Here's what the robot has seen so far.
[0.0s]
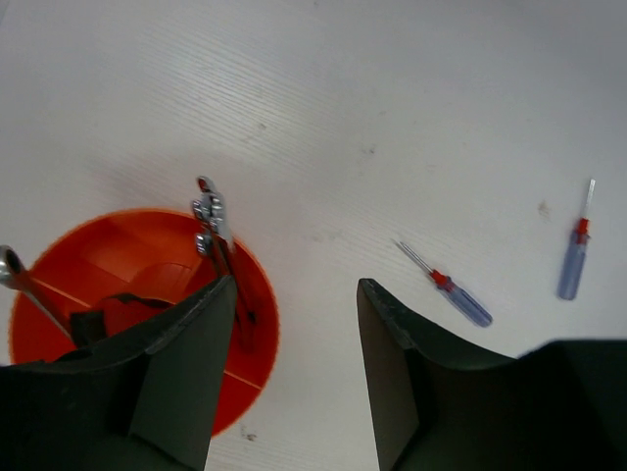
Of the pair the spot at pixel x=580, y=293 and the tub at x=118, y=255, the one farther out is the spot at pixel x=580, y=293.
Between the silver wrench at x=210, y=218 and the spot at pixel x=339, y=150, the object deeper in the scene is the spot at pixel x=339, y=150.
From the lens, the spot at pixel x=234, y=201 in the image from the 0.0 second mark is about 0.313 metres away.
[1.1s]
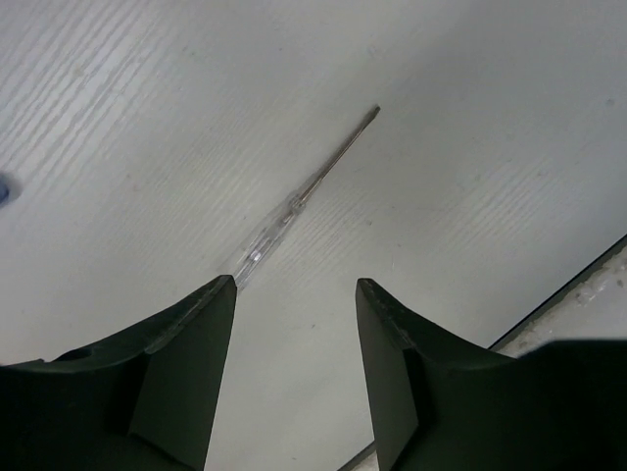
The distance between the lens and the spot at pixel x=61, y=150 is 0.192 metres.
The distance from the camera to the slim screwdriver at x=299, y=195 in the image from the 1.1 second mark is 0.220 metres.
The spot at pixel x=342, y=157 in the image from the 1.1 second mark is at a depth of 0.214 metres.
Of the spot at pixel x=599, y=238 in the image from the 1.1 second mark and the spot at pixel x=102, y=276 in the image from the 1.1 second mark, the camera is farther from the spot at pixel x=599, y=238 in the image from the 1.1 second mark.
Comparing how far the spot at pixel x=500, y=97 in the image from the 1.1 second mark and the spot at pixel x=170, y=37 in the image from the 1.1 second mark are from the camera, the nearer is the spot at pixel x=170, y=37 in the image from the 1.1 second mark.
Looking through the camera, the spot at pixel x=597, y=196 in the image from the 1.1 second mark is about 0.249 metres away.
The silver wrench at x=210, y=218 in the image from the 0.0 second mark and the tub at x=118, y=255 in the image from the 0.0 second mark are 0.119 metres apart.
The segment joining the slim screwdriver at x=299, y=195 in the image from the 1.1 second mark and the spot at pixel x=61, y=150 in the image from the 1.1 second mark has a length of 0.125 metres.
